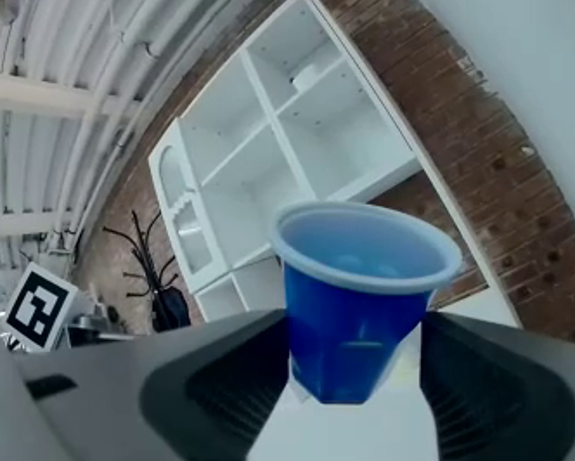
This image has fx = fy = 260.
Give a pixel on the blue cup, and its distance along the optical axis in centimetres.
359,300, 6.9 cm
